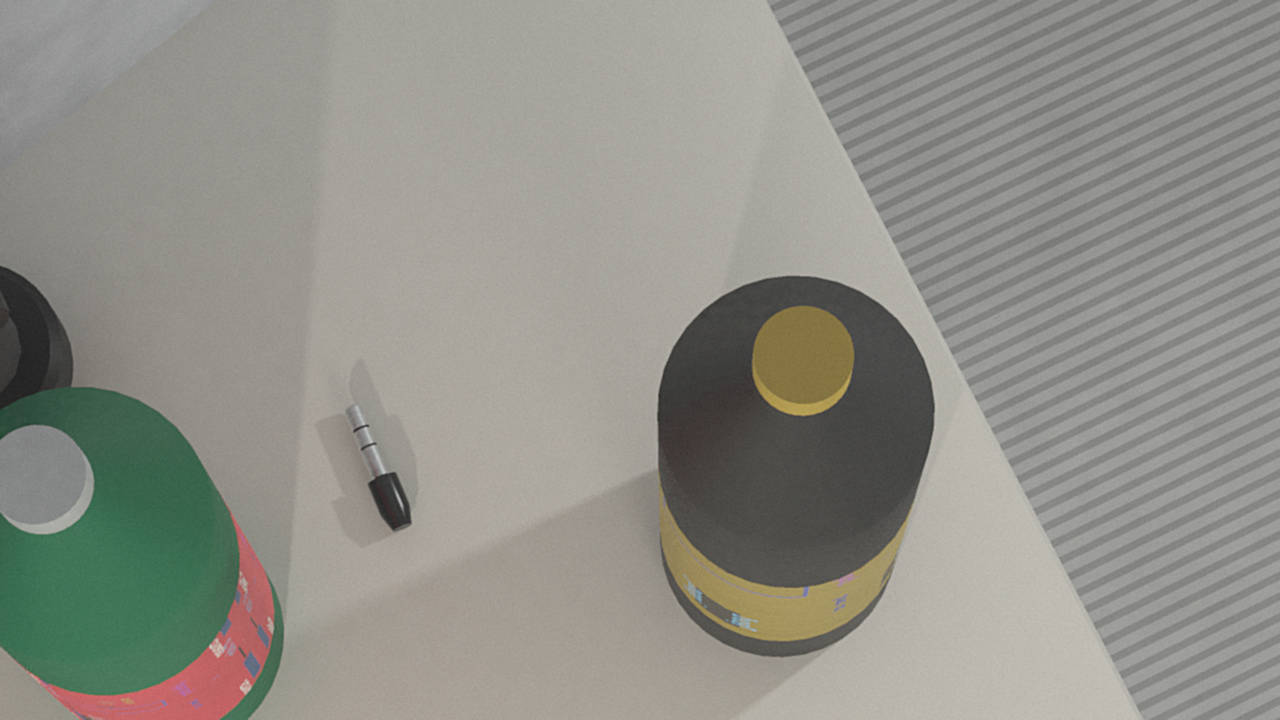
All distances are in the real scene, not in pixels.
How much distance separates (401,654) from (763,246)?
8.12 inches

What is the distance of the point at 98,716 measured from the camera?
1.39 meters

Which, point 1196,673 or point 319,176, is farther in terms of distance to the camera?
point 1196,673

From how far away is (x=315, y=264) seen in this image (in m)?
1.53

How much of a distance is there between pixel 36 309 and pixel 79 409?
9.50 inches

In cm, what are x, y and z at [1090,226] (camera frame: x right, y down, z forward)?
(26.3, -7.8, 235.5)

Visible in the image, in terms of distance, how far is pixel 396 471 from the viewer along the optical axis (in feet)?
4.95

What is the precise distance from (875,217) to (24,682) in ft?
1.19

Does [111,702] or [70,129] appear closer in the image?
[111,702]

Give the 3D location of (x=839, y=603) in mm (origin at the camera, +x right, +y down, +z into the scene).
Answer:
(69, 84, 1396)

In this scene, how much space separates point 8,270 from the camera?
1.49 m

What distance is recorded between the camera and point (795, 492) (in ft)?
4.08

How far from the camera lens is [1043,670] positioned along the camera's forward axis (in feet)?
4.88

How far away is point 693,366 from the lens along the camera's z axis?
4.128 ft

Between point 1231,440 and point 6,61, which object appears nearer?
point 6,61

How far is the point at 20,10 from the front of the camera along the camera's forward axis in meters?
1.42

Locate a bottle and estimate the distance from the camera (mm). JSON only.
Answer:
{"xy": [127, 566], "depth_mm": 1235}

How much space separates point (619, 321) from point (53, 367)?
21.2cm
